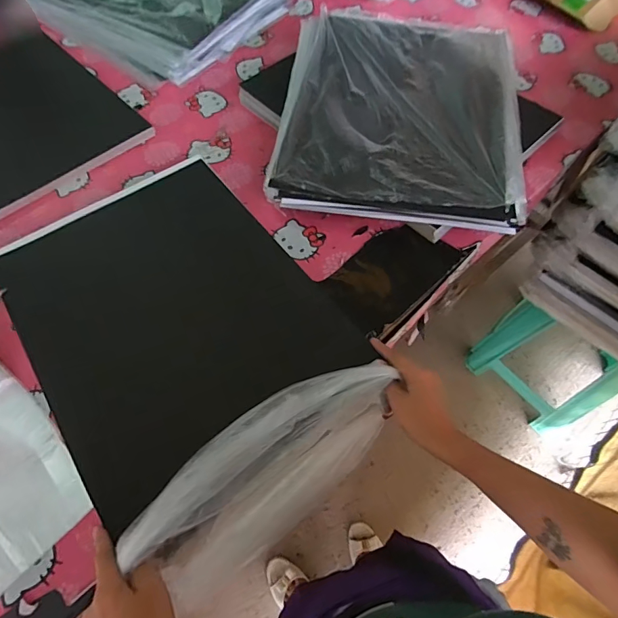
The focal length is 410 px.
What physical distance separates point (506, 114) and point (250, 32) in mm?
641

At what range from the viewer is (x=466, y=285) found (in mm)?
1573

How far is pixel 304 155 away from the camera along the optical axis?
28.18 inches

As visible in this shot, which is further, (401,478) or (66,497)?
(401,478)

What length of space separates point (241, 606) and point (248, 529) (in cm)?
101.4

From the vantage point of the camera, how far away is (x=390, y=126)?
2.485 ft

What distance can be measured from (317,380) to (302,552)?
103.2cm

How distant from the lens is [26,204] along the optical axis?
2.503 feet

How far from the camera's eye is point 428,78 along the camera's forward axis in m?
0.81

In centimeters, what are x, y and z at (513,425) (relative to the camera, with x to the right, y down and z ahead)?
(72.9, 41.5, 147.3)

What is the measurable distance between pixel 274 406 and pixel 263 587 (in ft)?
3.43

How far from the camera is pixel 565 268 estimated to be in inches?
36.45

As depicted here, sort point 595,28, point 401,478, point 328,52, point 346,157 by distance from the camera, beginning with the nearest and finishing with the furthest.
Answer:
point 346,157
point 328,52
point 595,28
point 401,478

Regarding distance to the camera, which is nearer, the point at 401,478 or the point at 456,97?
the point at 456,97

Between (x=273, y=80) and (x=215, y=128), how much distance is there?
0.20m

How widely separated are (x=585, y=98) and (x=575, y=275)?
38.2 cm

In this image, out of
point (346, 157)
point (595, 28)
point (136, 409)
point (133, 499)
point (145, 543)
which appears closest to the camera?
point (145, 543)

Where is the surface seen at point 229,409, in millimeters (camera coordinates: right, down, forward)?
(-117, 147, 607)

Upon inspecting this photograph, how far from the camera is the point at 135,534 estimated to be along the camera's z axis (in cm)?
40.0

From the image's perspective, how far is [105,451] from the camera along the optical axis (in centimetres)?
51.0

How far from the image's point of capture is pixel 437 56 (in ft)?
2.73

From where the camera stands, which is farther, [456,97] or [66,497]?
[456,97]

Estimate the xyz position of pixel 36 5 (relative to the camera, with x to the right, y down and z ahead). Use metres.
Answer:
(-0.673, -0.750, 1.023)
